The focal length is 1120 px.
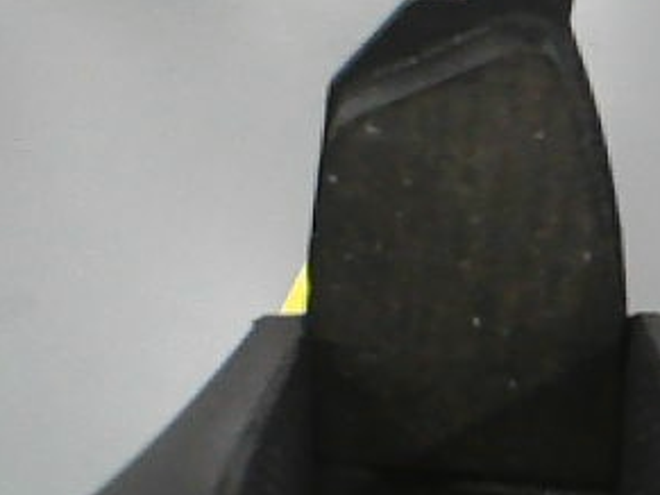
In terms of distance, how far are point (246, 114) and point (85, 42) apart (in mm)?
480

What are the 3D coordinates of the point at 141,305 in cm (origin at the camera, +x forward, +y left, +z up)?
(179.0, 28.4, -8.6)

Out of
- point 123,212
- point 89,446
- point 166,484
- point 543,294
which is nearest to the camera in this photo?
point 166,484

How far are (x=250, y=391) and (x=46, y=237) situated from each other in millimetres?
1876

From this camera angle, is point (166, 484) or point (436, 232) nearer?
point (166, 484)

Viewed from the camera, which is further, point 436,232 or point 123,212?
point 123,212

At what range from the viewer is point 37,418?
159.7cm

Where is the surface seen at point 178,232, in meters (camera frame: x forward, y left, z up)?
(1.942, 0.252, 0.027)

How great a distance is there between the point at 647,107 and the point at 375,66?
2.377 metres

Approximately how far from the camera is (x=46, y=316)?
176.7 cm

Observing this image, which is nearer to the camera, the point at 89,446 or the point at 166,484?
the point at 166,484

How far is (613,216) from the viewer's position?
0.118 meters

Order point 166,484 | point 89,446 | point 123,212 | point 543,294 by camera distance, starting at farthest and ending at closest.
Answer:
point 123,212, point 89,446, point 543,294, point 166,484

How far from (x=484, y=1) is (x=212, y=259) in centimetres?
177.9

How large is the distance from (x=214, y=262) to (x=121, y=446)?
40.6 centimetres

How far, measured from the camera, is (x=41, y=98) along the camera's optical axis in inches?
90.34

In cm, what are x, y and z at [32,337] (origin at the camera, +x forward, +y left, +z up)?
(172.9, 42.6, -12.6)

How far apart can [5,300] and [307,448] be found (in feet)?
5.723

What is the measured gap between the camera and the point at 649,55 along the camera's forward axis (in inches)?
101.64

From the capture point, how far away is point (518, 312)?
117 millimetres

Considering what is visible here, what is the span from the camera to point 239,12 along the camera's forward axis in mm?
2659

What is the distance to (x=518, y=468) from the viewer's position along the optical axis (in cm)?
12.1

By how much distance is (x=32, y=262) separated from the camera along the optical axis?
187.2 centimetres
